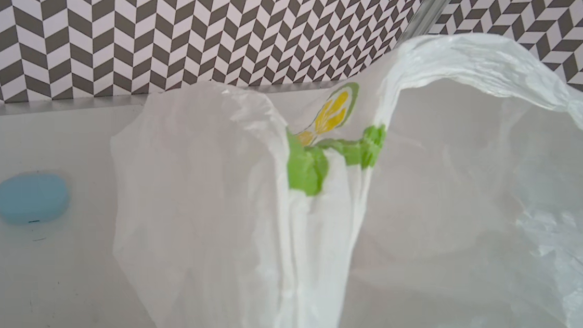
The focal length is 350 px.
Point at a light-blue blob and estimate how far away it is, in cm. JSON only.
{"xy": [28, 198], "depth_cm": 32.8}
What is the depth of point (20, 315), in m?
0.282
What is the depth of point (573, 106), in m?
0.157
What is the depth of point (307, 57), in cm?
62.7
